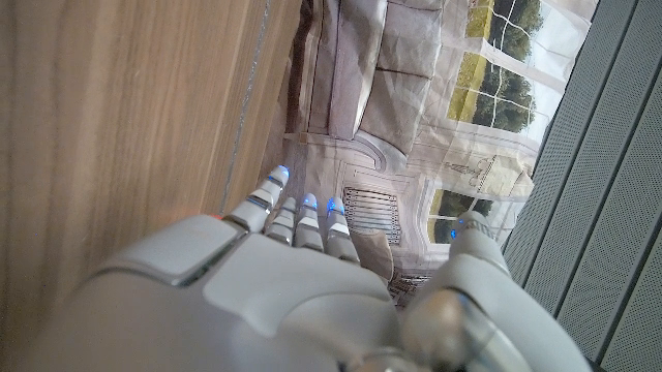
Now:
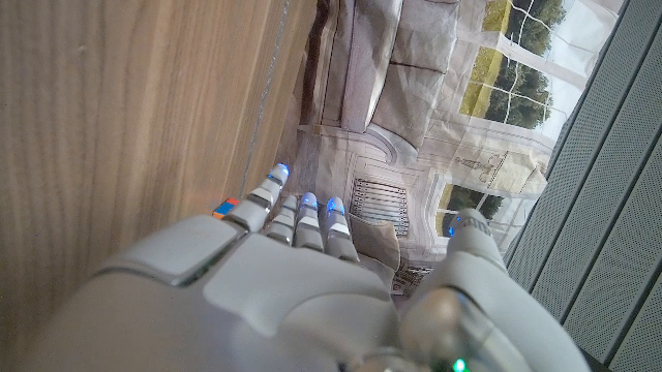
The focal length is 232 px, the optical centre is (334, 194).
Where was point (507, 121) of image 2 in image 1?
[493, 125]
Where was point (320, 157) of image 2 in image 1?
[307, 166]
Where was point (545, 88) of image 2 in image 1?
[528, 92]
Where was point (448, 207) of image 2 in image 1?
[439, 212]
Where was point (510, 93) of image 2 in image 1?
[495, 97]
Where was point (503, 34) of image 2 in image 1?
[486, 40]
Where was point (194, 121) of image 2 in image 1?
[160, 129]
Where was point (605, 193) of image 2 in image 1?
[586, 193]
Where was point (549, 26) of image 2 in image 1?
[529, 32]
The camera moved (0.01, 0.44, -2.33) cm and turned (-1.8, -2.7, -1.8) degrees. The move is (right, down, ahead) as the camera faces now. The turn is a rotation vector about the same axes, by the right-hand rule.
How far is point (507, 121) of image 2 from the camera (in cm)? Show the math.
Same point in image 1: (493, 125)
Lens distortion: small
Without the rotation = (493, 125) rotated by (1.8, 2.7, 1.8) degrees = (514, 120)
Parallax in x = 514 − 507 = 7 px, too small to triangulate
Depth by eye ≈ 60.7 cm
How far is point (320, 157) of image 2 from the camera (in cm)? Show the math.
Same point in image 1: (307, 166)
Lens distortion: small
Without the rotation = (307, 166) rotated by (1.8, 2.7, 1.8) degrees = (319, 158)
Parallax in x = 319 − 320 = -1 px, too small to triangulate
Depth by eye ≈ 64.1 cm
